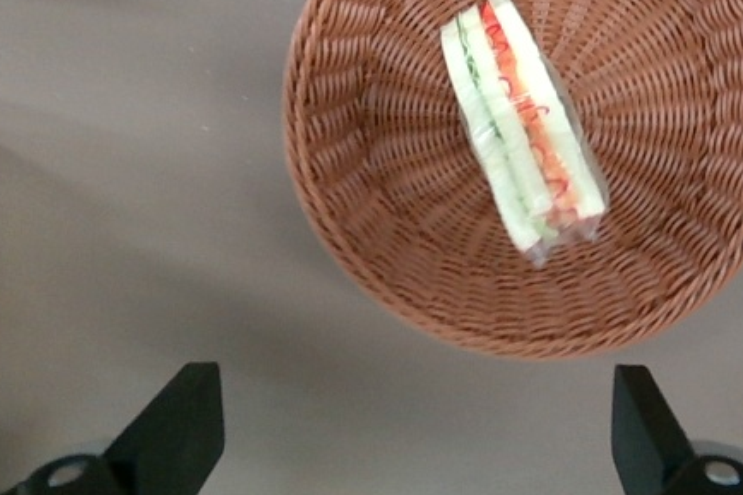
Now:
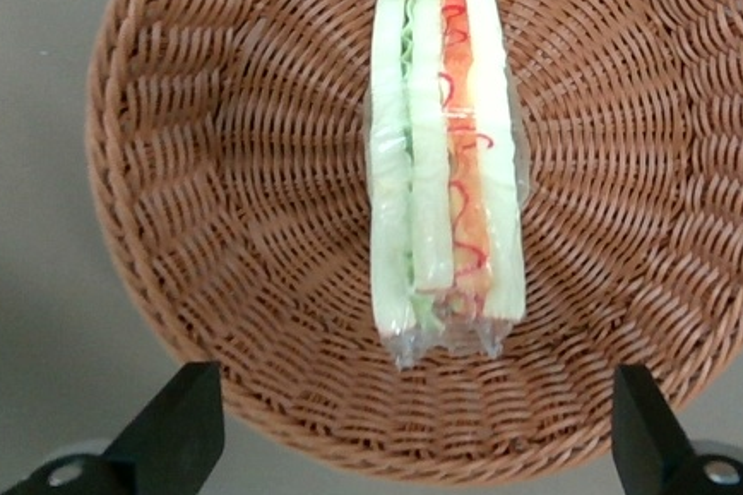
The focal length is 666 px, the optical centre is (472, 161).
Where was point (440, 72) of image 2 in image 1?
[499, 77]
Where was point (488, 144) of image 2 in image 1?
[546, 111]
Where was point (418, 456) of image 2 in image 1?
[591, 333]
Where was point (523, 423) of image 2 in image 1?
[656, 287]
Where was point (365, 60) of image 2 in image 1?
[450, 81]
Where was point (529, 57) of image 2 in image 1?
[560, 33]
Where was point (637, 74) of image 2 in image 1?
[642, 12]
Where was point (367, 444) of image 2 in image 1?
[553, 336]
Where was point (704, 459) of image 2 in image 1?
on the gripper
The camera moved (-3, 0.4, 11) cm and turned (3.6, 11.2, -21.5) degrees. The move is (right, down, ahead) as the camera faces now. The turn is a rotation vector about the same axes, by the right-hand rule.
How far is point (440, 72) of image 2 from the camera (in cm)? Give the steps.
Match in image 1: (499, 77)
Lens distortion: small
Without the rotation = (499, 77) rotated by (-3.6, -11.2, 21.5) degrees = (393, 109)
Shift in x = 393 - 440 = -47 px
Pixels from centre = 393 - 472 = -79 px
Depth = (focal length × move right - pixels from centre × move ahead) / shift = (666 × (-3) - (-79) × 11) / (-47) = (-1998 - (-869)) / (-47) = -1129 / (-47) = 24.0 cm
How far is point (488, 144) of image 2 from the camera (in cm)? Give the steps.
Match in image 1: (546, 111)
Lens distortion: small
Without the rotation = (546, 111) rotated by (-3.6, -11.2, 21.5) degrees = (424, 158)
Shift in x = 424 - 488 = -64 px
Pixels from centre = 424 - 472 = -48 px
Depth = (focal length × move right - pixels from centre × move ahead) / shift = (666 × (-3) - (-48) × 11) / (-64) = (-1998 - (-528)) / (-64) = -1470 / (-64) = 23.0 cm
